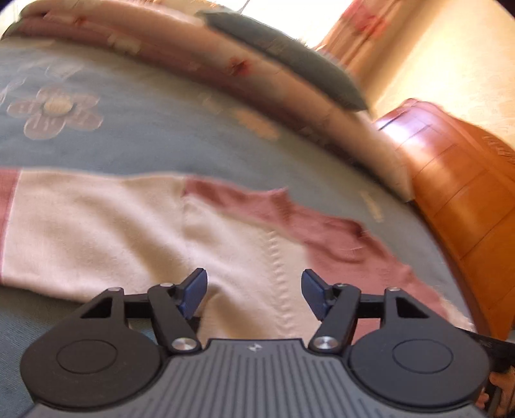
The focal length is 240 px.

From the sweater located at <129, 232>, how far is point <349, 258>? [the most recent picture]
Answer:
About 301 millimeters, straight-line.
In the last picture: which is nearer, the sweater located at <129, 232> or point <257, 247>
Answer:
That would be the sweater located at <129, 232>.
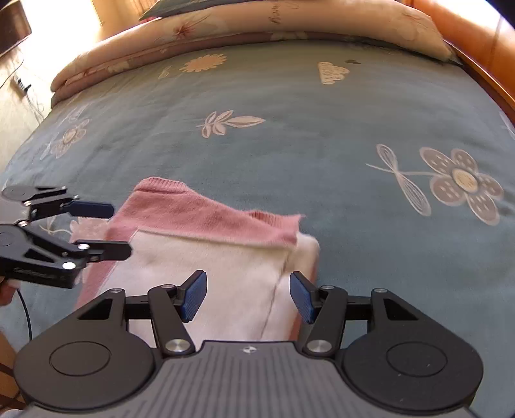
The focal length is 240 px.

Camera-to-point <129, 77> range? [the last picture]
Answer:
I'd say 742 millimeters.
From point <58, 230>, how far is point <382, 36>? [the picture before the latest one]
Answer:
Just about 2720 millimeters.
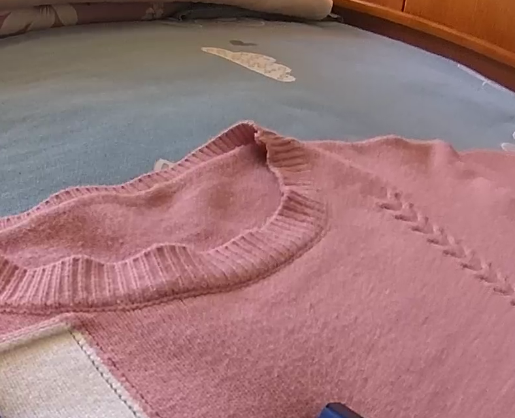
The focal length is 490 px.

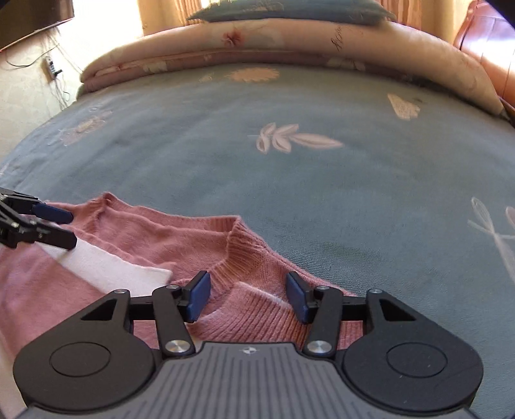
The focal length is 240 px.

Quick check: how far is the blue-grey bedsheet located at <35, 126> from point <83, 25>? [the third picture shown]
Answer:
Around 425 millimeters.
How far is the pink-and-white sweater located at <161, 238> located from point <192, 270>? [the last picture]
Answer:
Approximately 48 millimeters.
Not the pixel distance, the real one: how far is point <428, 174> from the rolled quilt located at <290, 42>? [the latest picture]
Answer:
579 millimeters or so.
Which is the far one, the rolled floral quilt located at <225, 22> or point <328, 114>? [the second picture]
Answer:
I think the rolled floral quilt located at <225, 22>.
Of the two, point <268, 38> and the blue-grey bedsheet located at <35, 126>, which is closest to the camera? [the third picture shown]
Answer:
The nearer one is the blue-grey bedsheet located at <35, 126>.
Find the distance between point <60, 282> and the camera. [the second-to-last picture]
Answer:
Close to 163 millimeters.
